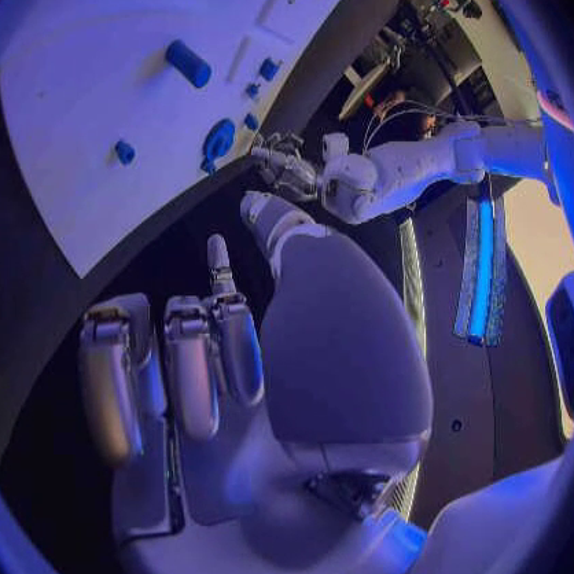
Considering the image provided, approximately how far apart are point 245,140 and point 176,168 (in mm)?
187

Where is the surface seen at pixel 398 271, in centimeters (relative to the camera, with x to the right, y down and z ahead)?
(128.7, -13.4, 191.2)

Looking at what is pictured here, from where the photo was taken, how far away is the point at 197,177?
27.1 cm

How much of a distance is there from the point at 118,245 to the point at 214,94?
217 millimetres

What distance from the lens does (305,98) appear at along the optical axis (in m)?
0.41

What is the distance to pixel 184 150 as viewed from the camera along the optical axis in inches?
7.48

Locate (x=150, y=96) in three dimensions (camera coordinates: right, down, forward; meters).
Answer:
(-0.103, -0.119, 0.086)

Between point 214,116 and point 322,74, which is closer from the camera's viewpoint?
point 214,116

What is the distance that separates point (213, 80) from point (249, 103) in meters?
0.11

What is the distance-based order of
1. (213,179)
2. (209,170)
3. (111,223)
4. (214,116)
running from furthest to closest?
(213,179), (209,170), (214,116), (111,223)

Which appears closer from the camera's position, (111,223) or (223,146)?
(111,223)

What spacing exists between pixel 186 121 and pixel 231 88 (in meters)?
0.07

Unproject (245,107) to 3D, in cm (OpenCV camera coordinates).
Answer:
(-6.2, -23.0, 23.5)

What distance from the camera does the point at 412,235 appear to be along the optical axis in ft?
7.05

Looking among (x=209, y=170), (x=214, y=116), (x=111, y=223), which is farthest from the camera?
(x=209, y=170)

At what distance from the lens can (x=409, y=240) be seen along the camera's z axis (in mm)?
2135

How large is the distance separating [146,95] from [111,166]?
0.191ft

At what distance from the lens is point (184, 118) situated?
14.8cm

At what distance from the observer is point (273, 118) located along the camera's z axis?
14.31 inches

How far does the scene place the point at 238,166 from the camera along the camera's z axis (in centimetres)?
42.7

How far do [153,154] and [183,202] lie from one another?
17.9 cm

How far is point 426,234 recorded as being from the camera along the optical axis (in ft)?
6.51

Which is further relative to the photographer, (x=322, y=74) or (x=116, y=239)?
(x=322, y=74)
